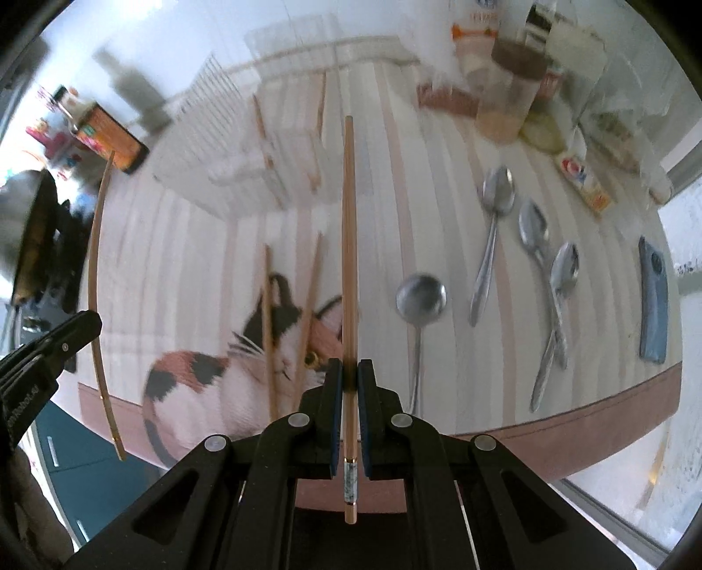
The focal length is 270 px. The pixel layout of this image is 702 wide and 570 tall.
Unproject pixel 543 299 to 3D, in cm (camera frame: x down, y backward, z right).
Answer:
(0.1, -21.0, 18.3)

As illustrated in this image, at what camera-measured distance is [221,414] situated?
0.234 meters

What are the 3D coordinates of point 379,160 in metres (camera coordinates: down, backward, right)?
(-0.146, -0.258, 0.031)

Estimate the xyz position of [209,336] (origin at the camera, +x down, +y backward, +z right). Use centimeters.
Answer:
(3.9, -25.1, -14.6)

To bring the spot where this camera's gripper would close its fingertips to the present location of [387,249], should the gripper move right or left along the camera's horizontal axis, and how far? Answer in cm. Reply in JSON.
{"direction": "right", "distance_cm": 3.2}

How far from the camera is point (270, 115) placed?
0.296m

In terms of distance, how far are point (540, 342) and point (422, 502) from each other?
8.88 inches

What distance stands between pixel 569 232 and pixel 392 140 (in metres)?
0.222

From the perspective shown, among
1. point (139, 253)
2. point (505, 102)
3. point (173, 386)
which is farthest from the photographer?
point (139, 253)

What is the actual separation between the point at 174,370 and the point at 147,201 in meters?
0.263

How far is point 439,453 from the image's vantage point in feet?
0.199

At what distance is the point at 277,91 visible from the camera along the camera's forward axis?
30.5 cm

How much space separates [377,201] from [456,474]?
238 mm

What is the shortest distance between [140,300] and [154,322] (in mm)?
46

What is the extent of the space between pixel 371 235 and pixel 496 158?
17.5 centimetres

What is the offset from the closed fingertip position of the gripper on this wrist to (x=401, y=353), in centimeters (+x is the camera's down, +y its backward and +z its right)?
(1.0, -9.3, 4.2)

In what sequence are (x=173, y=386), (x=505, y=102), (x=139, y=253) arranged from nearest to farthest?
1. (x=505, y=102)
2. (x=173, y=386)
3. (x=139, y=253)

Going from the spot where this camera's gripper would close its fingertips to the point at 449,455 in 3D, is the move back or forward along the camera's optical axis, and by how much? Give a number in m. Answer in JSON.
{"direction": "back", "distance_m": 0.065}

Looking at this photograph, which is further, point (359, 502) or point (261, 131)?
point (261, 131)

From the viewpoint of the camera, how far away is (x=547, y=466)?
176 millimetres

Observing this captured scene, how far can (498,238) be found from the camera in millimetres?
226

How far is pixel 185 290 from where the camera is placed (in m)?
0.266

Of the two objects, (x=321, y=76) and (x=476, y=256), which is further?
(x=321, y=76)

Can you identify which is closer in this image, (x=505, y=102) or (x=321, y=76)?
(x=505, y=102)

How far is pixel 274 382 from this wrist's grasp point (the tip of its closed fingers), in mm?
131

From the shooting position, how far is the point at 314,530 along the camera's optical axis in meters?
0.201

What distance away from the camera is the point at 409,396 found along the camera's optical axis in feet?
0.704
